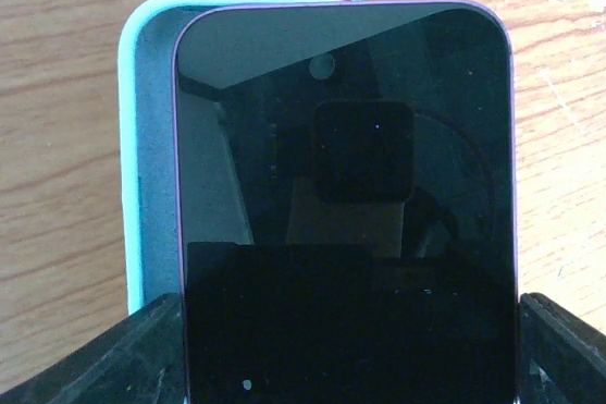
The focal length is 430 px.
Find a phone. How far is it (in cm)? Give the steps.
Position in the image: (346, 155)
Edge pixels: (180, 218), (513, 211)
Apparent size = sqrt((513 - 180)**2 + (218 - 211)**2) = 333 px
Actual size ~ 6.9 cm
Distance = focal length * actual size / apparent size = 430 * 6.9 / 333 = 8.9 cm
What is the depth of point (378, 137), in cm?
8.8
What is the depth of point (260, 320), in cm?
8.5
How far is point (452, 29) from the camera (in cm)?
8.8
